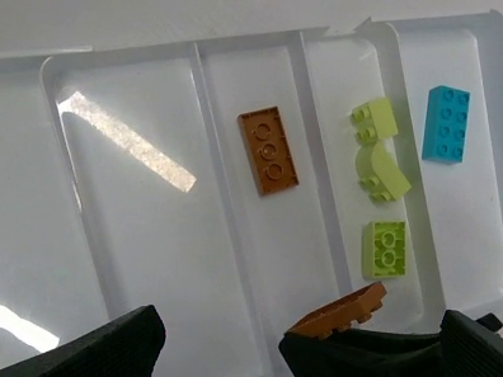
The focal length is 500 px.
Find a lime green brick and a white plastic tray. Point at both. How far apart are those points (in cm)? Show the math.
Lime green brick: pixel (384, 238), depth ≈ 42.9 cm
White plastic tray: pixel (87, 193), depth ≈ 35.6 cm
Gap in the image plane ≈ 22.5 cm
Depth gap = 42.9 - 35.6 = 7.3 cm
Total distance = sqrt(gap in the image plane^2 + depth gap^2) = sqrt(22.5^2 + 7.3^2) = 23.7 cm
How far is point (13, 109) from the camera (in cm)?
33.6
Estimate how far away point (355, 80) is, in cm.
42.2
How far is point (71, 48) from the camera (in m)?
0.32
